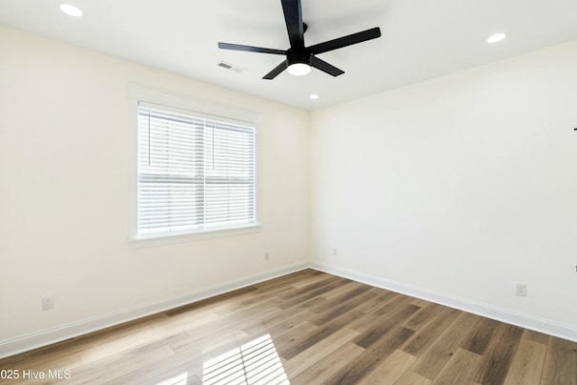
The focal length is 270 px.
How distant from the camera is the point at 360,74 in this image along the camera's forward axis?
321cm

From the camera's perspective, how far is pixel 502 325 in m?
2.76

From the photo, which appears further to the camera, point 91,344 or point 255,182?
point 255,182

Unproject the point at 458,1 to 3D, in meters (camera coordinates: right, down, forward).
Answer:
(1.24, -1.40, 1.96)

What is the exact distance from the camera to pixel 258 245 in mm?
4079

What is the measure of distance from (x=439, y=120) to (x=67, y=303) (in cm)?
440

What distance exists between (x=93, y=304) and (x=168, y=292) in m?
0.71

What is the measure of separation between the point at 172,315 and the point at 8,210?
1757 mm

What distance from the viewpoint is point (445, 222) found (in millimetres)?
3249

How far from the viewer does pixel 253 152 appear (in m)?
4.02

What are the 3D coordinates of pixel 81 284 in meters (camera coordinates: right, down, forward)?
(-1.98, 0.88, 2.62)

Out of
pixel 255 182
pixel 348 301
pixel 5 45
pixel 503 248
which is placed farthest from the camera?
pixel 255 182

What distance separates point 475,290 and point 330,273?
202cm

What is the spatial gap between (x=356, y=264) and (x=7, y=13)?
4538mm

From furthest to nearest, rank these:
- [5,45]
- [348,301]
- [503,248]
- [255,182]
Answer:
[255,182] > [348,301] > [503,248] > [5,45]

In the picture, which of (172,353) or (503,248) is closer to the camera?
(172,353)

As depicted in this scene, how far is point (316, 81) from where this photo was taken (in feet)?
11.2

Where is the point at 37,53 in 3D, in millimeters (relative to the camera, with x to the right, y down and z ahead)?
(-2206, -1222, 2387)

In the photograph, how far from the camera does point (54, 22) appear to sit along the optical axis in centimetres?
220

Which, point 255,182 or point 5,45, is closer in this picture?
point 5,45

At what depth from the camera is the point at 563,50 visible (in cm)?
251

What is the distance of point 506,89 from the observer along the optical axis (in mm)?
2814

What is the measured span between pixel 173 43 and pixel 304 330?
3.02m
